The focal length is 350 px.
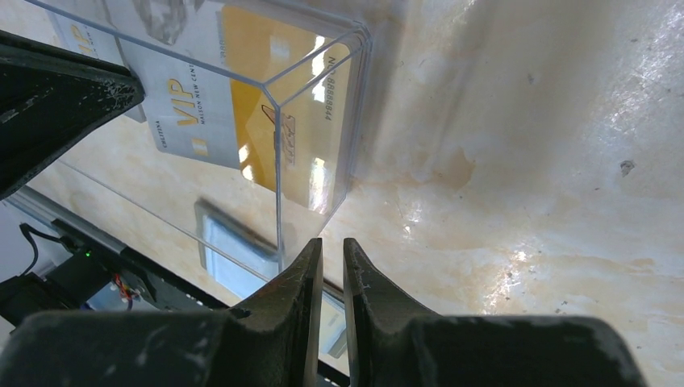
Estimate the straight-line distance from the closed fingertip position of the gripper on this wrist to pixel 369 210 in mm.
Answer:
45

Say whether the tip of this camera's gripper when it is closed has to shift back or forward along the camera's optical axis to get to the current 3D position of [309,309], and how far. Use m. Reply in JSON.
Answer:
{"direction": "back", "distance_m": 0.060}

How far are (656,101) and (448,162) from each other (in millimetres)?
67

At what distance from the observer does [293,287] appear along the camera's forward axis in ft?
0.295

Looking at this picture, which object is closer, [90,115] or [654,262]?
[654,262]

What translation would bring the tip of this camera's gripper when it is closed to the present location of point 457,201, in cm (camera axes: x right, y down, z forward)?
(5.6, -1.8, 0.8)

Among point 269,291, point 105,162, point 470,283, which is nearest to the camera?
point 269,291

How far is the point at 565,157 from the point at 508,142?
2.0cm

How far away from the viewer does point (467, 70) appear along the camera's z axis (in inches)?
4.79

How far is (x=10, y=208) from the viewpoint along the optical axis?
65.7 cm

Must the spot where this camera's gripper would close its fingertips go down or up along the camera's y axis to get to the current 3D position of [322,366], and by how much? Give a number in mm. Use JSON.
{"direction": "down", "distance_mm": 164}

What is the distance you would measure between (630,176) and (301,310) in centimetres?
11.8

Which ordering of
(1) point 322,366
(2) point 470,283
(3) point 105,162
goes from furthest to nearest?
(1) point 322,366 → (3) point 105,162 → (2) point 470,283

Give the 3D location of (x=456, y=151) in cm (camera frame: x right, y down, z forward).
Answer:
(4.7, -1.8, 14.3)

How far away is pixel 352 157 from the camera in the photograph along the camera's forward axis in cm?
17.1

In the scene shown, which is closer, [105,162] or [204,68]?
[204,68]

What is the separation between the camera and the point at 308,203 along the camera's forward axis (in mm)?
181

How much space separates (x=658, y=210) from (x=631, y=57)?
56 mm

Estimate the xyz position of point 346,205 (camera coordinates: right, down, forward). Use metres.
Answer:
(0.002, 0.006, 0.195)

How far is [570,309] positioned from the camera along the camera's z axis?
0.162 metres

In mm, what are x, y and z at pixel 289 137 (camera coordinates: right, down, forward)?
(-23, -26, 153)

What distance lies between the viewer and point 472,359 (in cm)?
3.1

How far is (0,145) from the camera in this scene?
13.3cm

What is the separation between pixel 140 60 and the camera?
17.0 cm

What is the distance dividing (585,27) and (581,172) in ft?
0.164

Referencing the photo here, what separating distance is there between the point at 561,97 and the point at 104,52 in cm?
21.4
